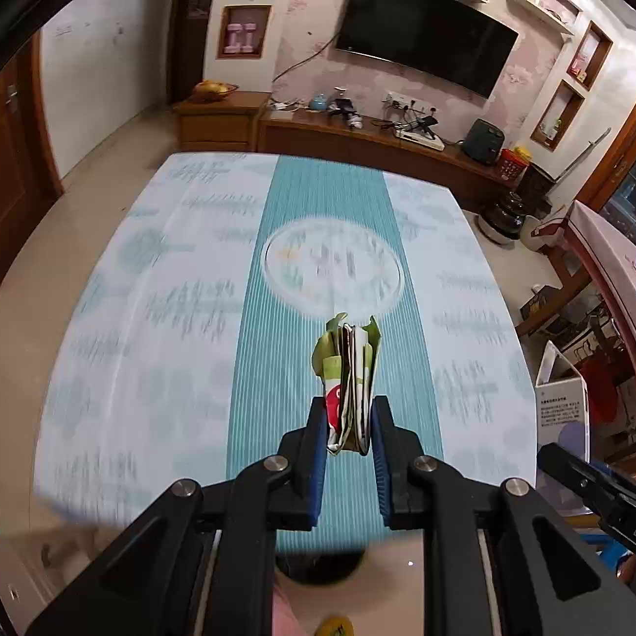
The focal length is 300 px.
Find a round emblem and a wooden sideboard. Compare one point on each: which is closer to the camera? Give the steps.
Round emblem: at (333, 267), depth ≈ 40.9 cm
Wooden sideboard: at (360, 142), depth ≈ 149.3 cm
Compare the depths: 40.9 < 149.3
Closer: round emblem
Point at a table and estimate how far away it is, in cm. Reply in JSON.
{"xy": [160, 313], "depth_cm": 31.1}
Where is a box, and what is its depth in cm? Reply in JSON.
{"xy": [561, 411], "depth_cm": 14.7}
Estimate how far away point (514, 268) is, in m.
1.739
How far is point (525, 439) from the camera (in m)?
0.334
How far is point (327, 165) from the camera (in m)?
0.567
